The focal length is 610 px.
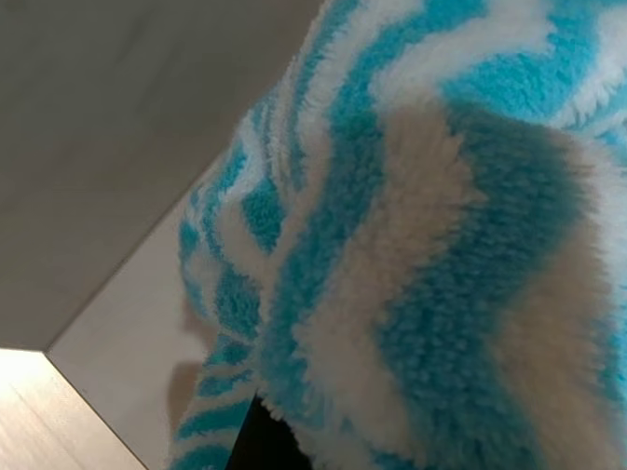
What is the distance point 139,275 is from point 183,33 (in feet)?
0.34

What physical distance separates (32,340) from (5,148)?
10.2 centimetres

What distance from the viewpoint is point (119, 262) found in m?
0.27

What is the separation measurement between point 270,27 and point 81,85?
0.08 metres

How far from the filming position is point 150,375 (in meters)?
0.25

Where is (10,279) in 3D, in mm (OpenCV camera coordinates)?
(-108, 17, 224)

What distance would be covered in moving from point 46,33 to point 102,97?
0.103ft

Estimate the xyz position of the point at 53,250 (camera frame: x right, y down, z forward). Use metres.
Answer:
(-0.096, 0.006, 0.230)

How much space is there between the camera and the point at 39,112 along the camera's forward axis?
0.612 ft

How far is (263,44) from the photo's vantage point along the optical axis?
246mm

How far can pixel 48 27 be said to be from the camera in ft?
0.56

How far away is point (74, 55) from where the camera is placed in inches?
7.20

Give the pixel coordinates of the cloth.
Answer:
(464,288)

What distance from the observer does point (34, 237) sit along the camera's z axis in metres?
0.22

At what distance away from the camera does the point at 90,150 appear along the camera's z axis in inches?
8.36
